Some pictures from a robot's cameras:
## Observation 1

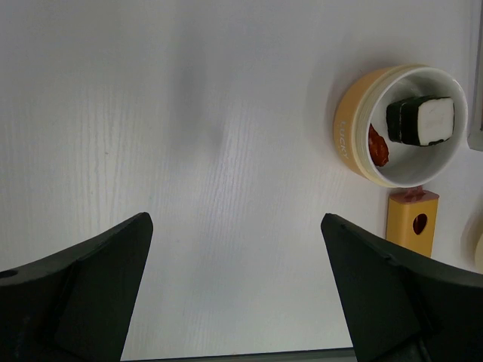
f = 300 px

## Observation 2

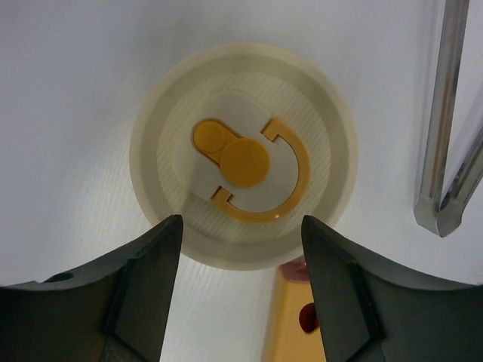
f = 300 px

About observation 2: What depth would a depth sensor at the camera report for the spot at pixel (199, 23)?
Around 195mm.
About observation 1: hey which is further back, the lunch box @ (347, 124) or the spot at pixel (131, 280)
The lunch box @ (347, 124), by depth.
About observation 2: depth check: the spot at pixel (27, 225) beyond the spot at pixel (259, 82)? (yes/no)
Yes
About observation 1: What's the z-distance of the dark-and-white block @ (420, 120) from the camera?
262mm from the camera.
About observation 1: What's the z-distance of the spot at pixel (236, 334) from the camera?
Estimated at 353mm.
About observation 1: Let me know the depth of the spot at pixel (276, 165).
Roughly 304mm from the viewpoint.
